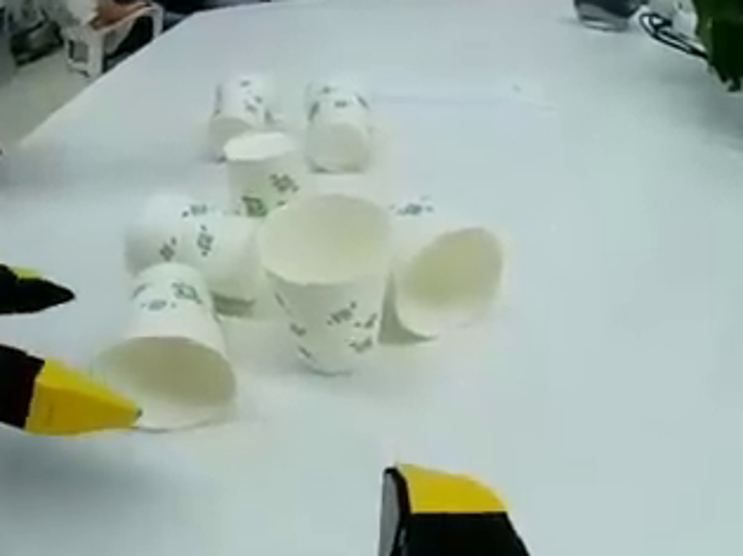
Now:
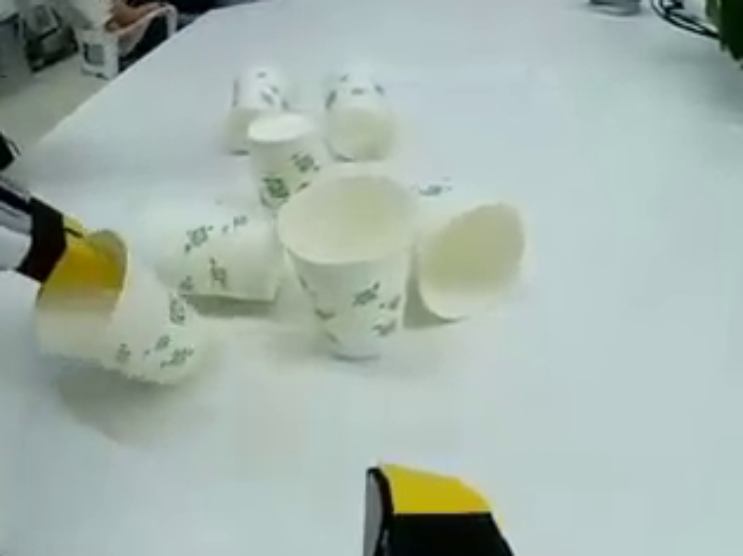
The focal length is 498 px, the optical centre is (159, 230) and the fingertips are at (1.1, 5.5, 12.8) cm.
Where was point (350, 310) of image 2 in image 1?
[325, 328]
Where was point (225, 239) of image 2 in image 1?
[201, 249]
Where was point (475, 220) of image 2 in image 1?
[454, 242]
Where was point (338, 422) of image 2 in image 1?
[313, 436]
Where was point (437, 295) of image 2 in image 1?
[413, 314]
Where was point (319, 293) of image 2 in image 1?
[294, 311]
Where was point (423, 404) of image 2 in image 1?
[397, 420]
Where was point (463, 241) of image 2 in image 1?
[441, 262]
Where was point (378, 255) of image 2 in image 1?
[355, 276]
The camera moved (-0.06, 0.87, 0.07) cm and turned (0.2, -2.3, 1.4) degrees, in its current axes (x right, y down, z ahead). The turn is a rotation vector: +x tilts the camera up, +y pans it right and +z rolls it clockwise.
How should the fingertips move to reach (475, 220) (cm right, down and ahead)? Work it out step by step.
In image 1: (454, 242)
Lens distortion: too large to triangulate
Depth: about 22.8 cm
Right of the camera: about 16.9 cm
Down from the camera: about -0.5 cm
From the fingertips = (right, down, depth) - fingertips = (16.9, -0.5, 22.8) - (1.1, 5.5, 12.8) = (15.8, -6.0, 10.0) cm
If I closed now, would that point be between the fingertips? no
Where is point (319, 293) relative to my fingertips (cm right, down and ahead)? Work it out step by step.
In image 1: (294, 311)
Lens distortion: small
Corrected for the turn = (294, 311) rotated by (-0.2, 2.3, -1.4) degrees = (318, 310)
Shift in y = 310 - 293 = 17 px
Pixels from centre = 310 - 230 = 80 px
Depth = (focal length * move down - pixels from centre * move ahead) / shift = (498 * 0.87 - 80 * 0.07) / 17 = (433.26 - 5.6) / 17 = 427.66 / 17 = 25.2 cm
Right of the camera: about 8.4 cm
Down from the camera: about 3.3 cm
From the fingertips = (right, down, depth) - fingertips = (8.4, 3.3, 25.2) - (1.1, 5.5, 12.8) = (7.3, -2.2, 12.4) cm
If I closed now, would that point be between the fingertips? no
